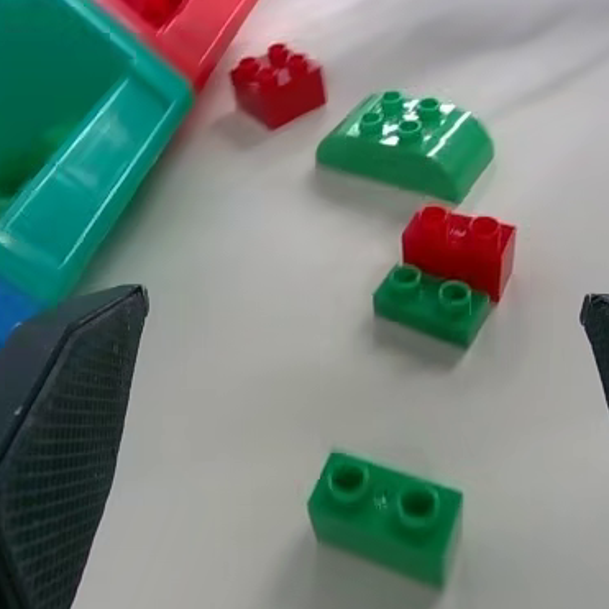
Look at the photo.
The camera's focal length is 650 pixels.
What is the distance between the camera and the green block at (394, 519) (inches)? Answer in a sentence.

The range from the camera to the green block at (394, 519) is 5.7 inches.

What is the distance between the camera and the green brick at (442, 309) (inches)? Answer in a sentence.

The range from the camera to the green brick at (442, 309) is 7.7 inches.

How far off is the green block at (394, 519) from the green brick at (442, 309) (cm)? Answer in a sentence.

A string stretched from the green brick at (442, 309) to the green block at (394, 519) would measure 7.0 centimetres.

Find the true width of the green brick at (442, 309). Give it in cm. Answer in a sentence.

The width across the green brick at (442, 309) works out to 1.8 centimetres.

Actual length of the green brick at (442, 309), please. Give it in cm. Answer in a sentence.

The true length of the green brick at (442, 309), not its pixel size, is 3.3 centimetres.

